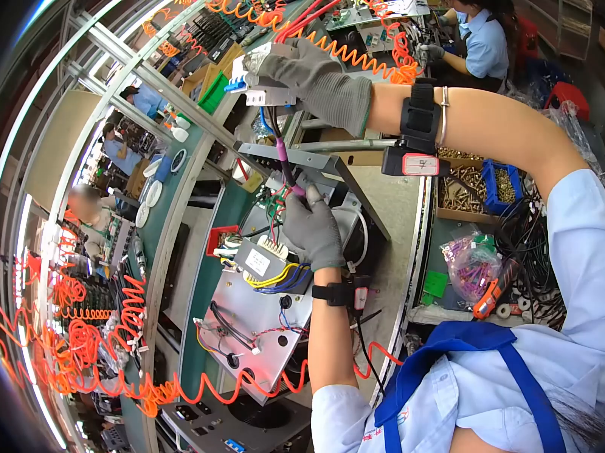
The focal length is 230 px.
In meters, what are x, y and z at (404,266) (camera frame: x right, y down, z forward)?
(0.300, 0.120, 0.632)

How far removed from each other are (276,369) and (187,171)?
0.630 meters

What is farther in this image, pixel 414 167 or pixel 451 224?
pixel 451 224

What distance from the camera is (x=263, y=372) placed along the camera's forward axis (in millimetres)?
435

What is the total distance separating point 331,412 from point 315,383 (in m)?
0.065

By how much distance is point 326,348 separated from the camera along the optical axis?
30.9cm

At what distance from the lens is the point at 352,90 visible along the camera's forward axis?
0.183 m

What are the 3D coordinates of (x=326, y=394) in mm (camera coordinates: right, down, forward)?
(26, 234, 261)

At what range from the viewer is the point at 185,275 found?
3.723 feet

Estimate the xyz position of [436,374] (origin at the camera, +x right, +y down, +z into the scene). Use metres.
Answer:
(0.162, 0.190, 0.211)

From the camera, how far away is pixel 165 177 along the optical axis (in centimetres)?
73.5

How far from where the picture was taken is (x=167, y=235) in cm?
64.9

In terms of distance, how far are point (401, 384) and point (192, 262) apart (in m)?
1.138

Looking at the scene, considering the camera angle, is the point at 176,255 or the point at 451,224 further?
the point at 176,255

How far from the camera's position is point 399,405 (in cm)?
19.3

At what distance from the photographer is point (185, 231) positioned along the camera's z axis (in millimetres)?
1202

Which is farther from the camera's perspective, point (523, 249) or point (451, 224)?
point (451, 224)

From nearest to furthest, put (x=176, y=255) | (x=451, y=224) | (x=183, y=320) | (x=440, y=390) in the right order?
(x=440, y=390) → (x=451, y=224) → (x=183, y=320) → (x=176, y=255)

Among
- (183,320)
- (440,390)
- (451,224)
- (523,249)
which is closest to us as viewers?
(440,390)

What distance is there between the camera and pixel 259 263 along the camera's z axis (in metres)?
0.388

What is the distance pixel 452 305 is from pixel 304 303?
412mm

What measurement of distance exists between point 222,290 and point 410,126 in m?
0.548

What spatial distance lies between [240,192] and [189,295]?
59.9 centimetres
